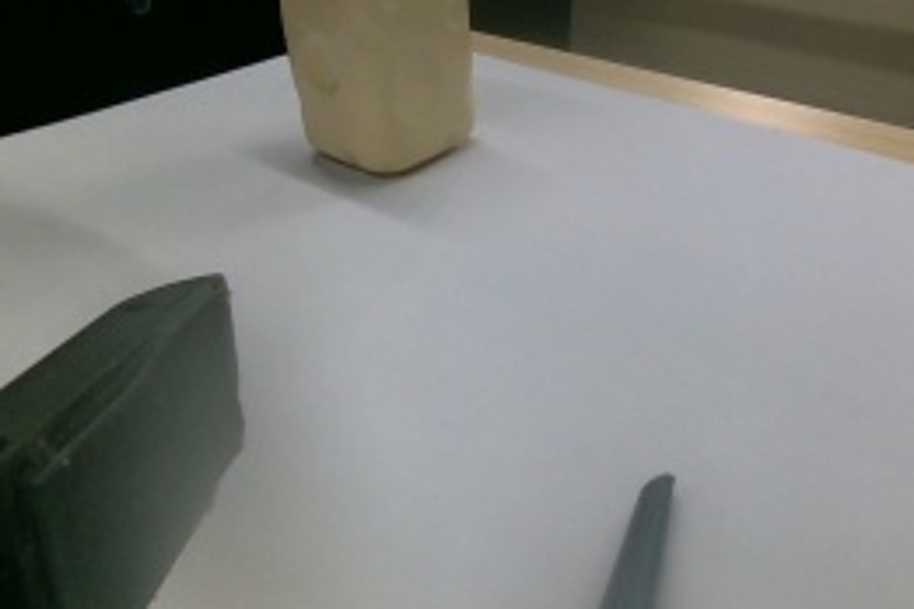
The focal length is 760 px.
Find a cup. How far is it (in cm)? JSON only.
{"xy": [376, 54], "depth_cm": 38.2}
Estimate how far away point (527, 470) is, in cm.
23.9
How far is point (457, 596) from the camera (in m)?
0.202
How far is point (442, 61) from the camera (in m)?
0.412
